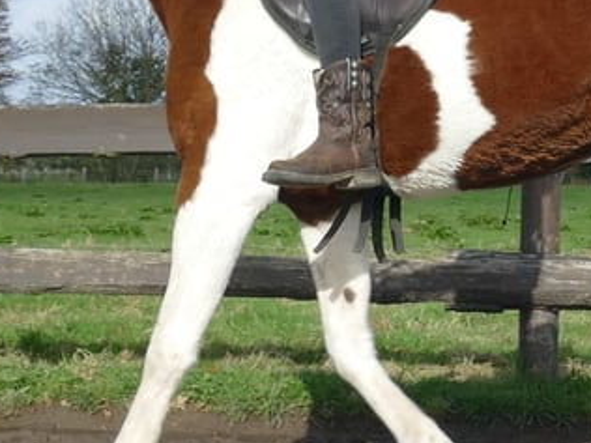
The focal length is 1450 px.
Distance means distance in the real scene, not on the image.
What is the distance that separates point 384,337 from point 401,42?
14.1ft

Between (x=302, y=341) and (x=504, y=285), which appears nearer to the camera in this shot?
(x=504, y=285)

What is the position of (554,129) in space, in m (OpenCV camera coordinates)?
(0.90, -0.32, 4.99)

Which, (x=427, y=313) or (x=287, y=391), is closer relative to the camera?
(x=287, y=391)

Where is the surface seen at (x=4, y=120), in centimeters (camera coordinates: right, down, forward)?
(-157, -55, 805)

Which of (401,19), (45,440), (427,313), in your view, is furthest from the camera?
(427,313)

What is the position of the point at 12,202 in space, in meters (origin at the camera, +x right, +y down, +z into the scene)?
(-5.02, -0.35, 26.56)

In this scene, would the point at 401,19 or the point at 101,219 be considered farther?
the point at 101,219

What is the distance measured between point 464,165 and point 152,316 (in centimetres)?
572

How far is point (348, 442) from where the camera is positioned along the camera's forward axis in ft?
20.9

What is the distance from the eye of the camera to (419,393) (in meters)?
6.78

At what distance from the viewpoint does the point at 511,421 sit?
21.6 ft

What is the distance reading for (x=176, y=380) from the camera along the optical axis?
16.7 feet

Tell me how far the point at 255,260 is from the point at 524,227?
1377 millimetres

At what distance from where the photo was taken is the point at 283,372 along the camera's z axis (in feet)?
23.5

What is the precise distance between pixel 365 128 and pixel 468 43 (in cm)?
46

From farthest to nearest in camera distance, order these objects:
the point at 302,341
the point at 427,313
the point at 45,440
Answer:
the point at 427,313, the point at 302,341, the point at 45,440

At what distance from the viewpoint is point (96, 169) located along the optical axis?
151 ft

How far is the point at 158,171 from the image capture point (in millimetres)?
43906

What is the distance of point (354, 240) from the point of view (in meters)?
5.41

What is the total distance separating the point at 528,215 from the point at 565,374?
83 centimetres

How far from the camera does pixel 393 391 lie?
17.2 ft

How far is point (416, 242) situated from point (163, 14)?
441 inches
